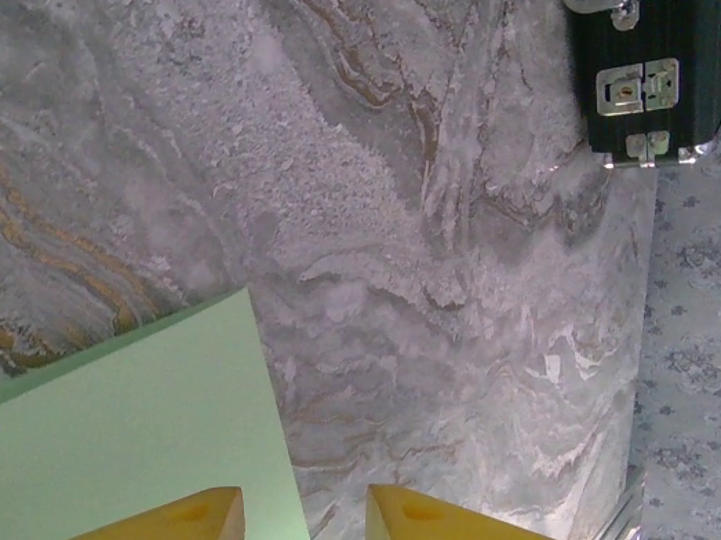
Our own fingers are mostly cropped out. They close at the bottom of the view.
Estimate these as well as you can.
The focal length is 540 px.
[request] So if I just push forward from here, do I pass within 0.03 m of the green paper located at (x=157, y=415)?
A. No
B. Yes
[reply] A. No
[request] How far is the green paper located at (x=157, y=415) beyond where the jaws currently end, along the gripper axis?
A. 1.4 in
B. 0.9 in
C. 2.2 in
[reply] C. 2.2 in
